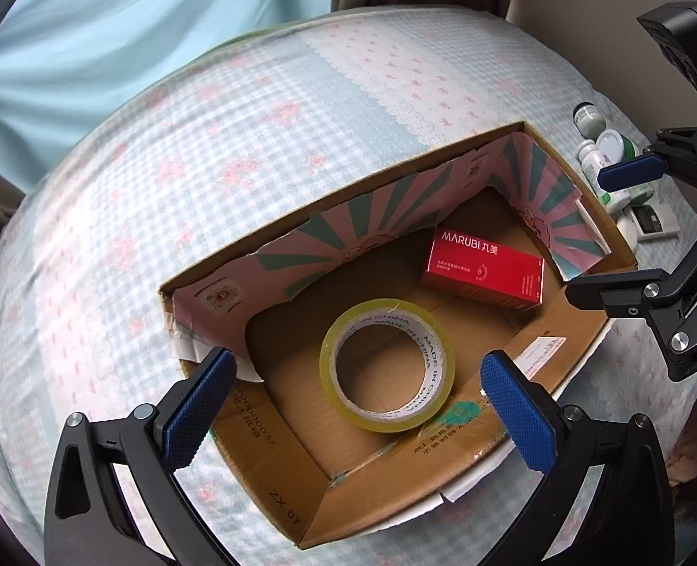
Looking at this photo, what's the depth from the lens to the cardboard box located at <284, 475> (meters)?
It's 0.149 m away.

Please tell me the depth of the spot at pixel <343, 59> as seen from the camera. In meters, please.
I'd estimate 0.363 m.

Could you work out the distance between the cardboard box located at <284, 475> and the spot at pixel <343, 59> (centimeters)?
Somewhere around 52.2 cm.

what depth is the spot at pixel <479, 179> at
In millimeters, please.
I'd estimate 249 mm.

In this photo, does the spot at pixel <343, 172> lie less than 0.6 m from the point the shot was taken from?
yes

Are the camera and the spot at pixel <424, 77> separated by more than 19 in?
no

